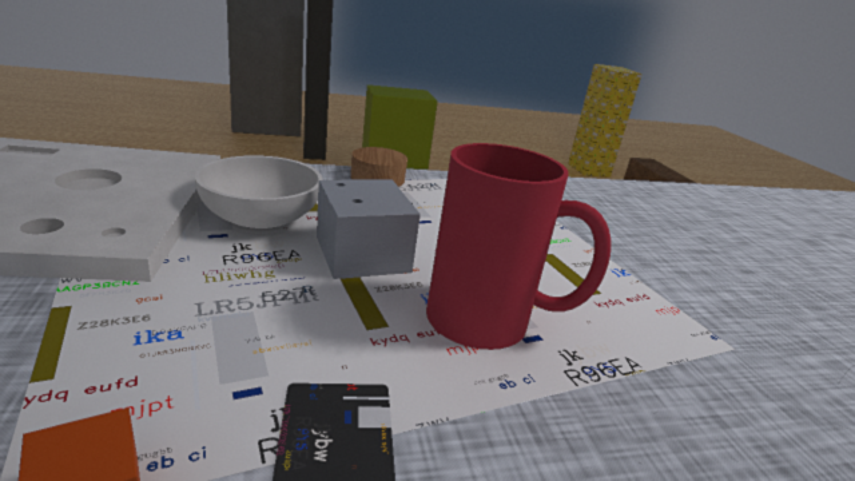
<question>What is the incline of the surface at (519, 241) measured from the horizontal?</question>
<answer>90 deg</answer>
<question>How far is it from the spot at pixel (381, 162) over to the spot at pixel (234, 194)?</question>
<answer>15.5 centimetres</answer>
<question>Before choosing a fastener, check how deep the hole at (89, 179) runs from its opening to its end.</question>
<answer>0.9 centimetres</answer>
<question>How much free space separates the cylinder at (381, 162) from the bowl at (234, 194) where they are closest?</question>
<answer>8.2 centimetres</answer>
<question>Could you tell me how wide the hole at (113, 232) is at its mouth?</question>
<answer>1.5 centimetres</answer>
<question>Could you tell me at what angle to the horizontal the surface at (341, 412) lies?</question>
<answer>0 deg</answer>
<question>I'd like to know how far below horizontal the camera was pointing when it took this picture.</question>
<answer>27 deg</answer>
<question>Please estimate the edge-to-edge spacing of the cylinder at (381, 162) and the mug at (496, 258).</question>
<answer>19.7 centimetres</answer>
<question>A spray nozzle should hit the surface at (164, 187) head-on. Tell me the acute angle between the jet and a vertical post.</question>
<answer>0 deg</answer>
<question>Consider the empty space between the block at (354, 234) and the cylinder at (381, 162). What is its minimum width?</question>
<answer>10.4 centimetres</answer>
